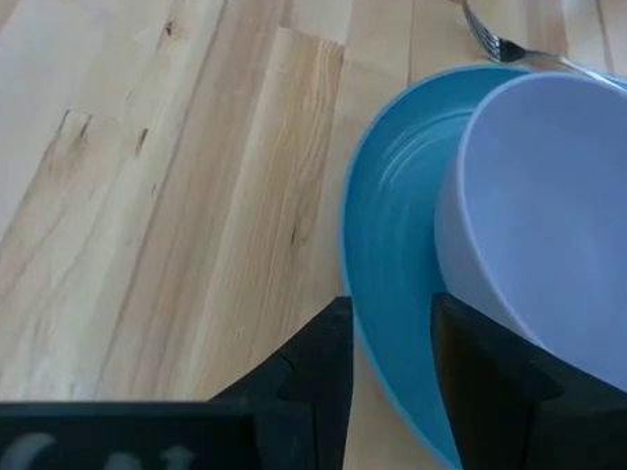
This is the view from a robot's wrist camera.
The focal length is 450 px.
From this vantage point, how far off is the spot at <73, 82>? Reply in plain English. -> From the viewpoint of this photo, the spot at <73, 82> is 235 millimeters away.
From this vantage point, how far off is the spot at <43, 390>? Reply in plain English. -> From the viewpoint of this photo, the spot at <43, 390> is 179 millimeters away.
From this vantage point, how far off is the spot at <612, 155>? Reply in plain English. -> From the viewpoint of this photo, the spot at <612, 155> is 219 millimeters away.
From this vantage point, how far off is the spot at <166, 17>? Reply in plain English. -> From the viewpoint of this photo, the spot at <166, 17> is 265 millimeters away.
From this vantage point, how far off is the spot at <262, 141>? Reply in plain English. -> From the viewpoint of this photo, the spot at <262, 141> is 246 millimeters away.
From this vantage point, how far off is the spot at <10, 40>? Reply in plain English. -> From the viewpoint of this photo, the spot at <10, 40> is 237 millimeters away.
